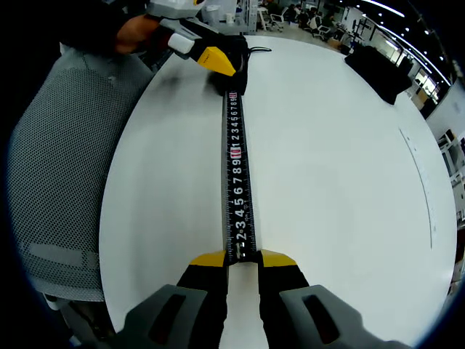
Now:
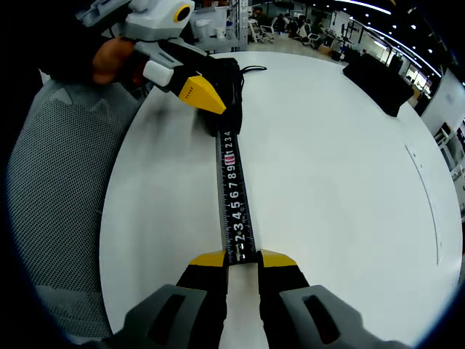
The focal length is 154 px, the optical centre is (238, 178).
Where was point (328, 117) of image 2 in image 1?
[325, 93]
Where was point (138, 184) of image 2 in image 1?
[150, 133]
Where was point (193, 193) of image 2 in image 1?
[201, 138]
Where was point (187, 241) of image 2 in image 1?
[191, 177]
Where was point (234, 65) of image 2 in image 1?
[243, 41]
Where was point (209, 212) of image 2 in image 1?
[214, 153]
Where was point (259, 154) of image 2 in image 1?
[260, 112]
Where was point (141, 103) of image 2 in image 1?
[155, 73]
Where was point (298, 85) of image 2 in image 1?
[301, 66]
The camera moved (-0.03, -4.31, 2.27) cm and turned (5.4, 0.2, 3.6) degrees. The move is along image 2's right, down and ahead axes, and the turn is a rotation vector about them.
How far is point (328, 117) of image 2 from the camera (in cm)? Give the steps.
In image 1: (325, 93)
Lens distortion: too large to triangulate
Estimated depth ≈ 21.3 cm
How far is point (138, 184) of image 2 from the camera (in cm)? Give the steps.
In image 1: (150, 133)
Lens distortion: too large to triangulate
Estimated depth ≈ 16.0 cm
